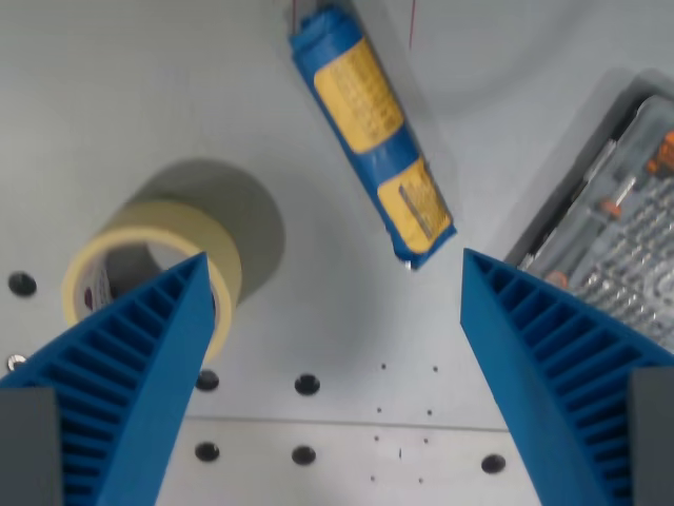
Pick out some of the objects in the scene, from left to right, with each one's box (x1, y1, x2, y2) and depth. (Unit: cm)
- beige masking tape roll: [62, 201, 242, 362]; 35.3 cm
- blue and yellow tube: [290, 6, 456, 269]; 32.8 cm
- clear plastic case: [521, 97, 674, 352]; 38.3 cm

